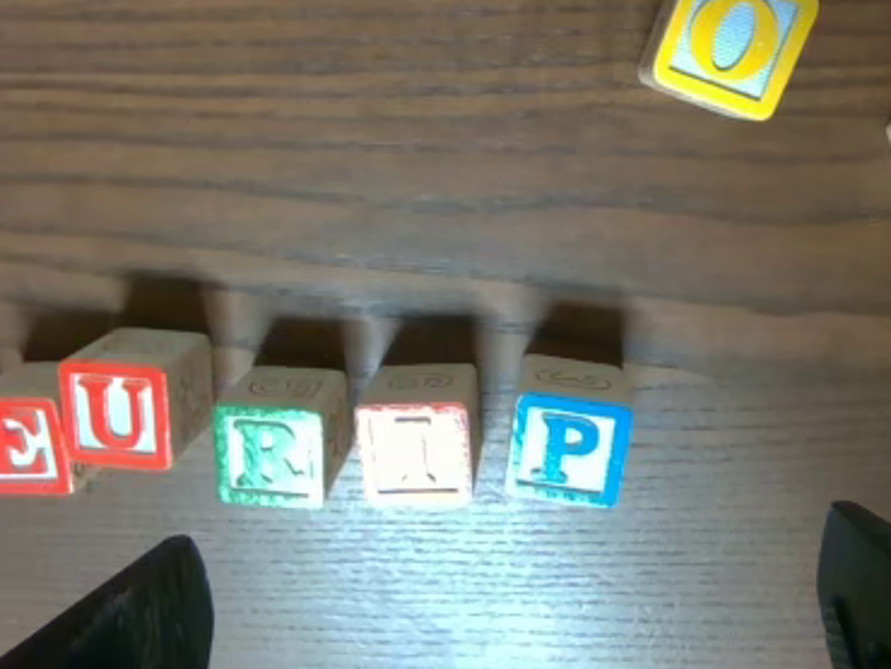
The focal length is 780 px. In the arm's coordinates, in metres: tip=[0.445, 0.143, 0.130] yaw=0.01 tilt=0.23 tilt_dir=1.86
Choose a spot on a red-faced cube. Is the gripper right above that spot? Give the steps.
Red-faced cube: at (138, 379)
Going straight down, the gripper lands at: (523, 323)
Error right in the picture ≈ -0.101 m
Error up in the picture ≈ -0.010 m
Picture right, in the arm's axes = (cos(yaw), sin(yaw)) = (cos(0.01), sin(0.01)) = (1.000, 0.010)
Picture up, in the arm's axes = (-sin(yaw), cos(yaw)) = (-0.010, 1.000)
Move = error right * picture right + error up * picture up = -0.101 * (1.000, 0.010) + (-0.010) * (-0.010, 1.000) = (-0.101, -0.011) m
Goal = tip + move = (0.445, 0.143) + (-0.101, -0.011) = (0.344, 0.132) m
Distance to move = sqrt((-0.101)^2 + (-0.011)^2) = 0.102 m
Lined up (within 0.02 m)? 0.102 >= 0.02, so no
